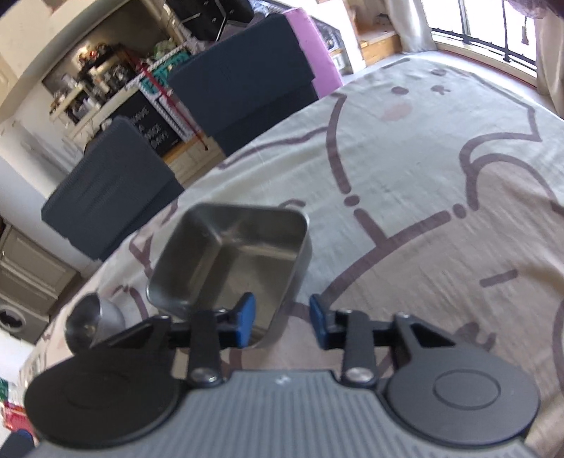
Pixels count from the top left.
how far apart the tabletop at (x=441, y=169) and the surface at (x=141, y=141)
Report lengths in centimetres.
=> Approximately 64.9 centimeters
Which of the two, the tabletop at (x=441, y=169) or the surface at (x=113, y=149), is further from the camera?
=> The surface at (x=113, y=149)
Which is the more faraway one, the surface at (x=317, y=180) or the surface at (x=141, y=141)?
=> The surface at (x=141, y=141)
Determine the distance from the surface at (x=113, y=149) to the square steel dish at (x=233, y=257). Report lengths in centimetres.
=> Approximately 54.6 centimeters
quick check: the surface at (x=214, y=25) or the square steel dish at (x=233, y=257) closer to cam?
=> The square steel dish at (x=233, y=257)
